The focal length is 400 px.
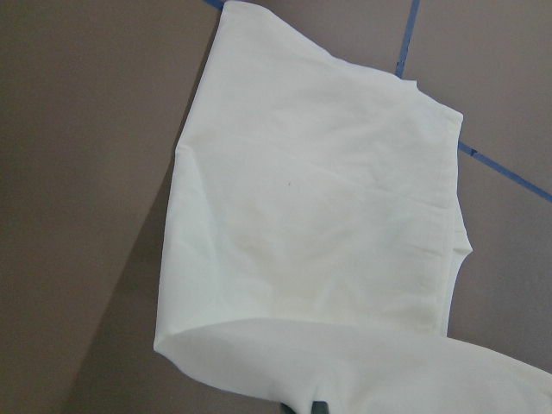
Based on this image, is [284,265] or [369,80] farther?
[369,80]

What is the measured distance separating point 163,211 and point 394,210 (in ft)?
0.793

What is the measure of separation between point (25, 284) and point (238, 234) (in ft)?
0.554

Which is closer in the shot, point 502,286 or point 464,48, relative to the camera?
point 502,286

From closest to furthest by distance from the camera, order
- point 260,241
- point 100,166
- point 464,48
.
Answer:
point 100,166
point 260,241
point 464,48

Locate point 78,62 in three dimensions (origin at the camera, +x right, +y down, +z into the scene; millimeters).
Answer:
(-166, -124, 337)

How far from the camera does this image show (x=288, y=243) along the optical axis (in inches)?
14.94

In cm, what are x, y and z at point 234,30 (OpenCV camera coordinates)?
(-4.1, -17.4, 39.0)

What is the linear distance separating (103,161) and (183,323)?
0.148 metres

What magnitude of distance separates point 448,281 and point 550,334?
0.177 metres

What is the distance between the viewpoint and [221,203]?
0.359m

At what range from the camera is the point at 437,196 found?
0.460 m

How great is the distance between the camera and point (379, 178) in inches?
17.01

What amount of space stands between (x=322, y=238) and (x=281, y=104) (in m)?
0.139

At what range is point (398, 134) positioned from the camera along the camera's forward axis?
17.71 inches

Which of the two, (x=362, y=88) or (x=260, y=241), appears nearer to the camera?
(x=260, y=241)

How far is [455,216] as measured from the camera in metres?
0.467

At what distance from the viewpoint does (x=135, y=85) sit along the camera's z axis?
0.352m

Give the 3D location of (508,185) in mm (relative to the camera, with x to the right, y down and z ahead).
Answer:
(296, -31, 512)

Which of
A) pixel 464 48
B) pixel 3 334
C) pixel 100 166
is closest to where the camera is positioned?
pixel 3 334

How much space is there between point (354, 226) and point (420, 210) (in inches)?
3.56

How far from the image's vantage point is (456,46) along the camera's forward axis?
516mm

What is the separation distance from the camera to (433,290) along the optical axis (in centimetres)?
43.7
